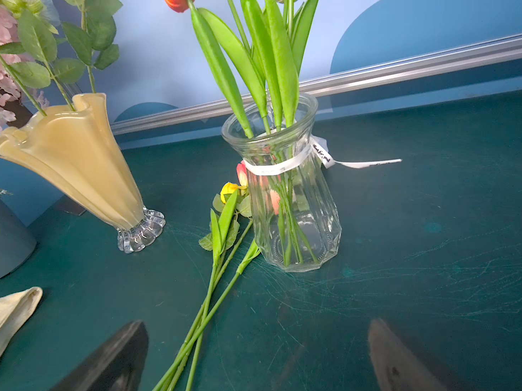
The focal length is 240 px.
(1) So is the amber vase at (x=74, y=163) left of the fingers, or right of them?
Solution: Left
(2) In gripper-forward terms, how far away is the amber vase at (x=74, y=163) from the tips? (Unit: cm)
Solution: 24.5 centimeters
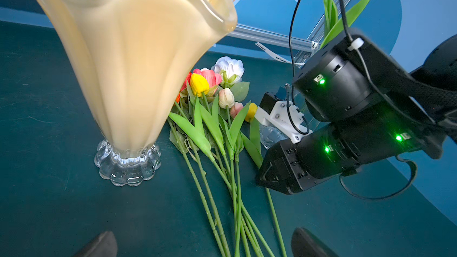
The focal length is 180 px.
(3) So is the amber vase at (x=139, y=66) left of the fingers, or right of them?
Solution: Left
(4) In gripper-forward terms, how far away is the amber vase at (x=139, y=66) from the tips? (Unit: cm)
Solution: 5.8 centimeters
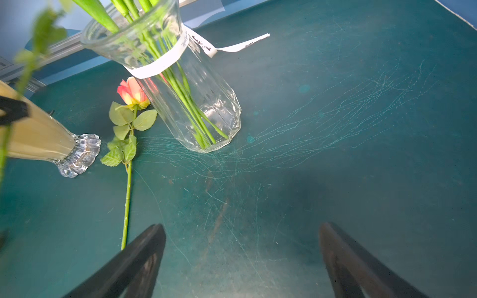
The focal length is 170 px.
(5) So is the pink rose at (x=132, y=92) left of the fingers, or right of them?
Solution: Left
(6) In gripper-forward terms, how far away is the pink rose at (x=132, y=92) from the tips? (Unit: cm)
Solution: 29.3 centimeters
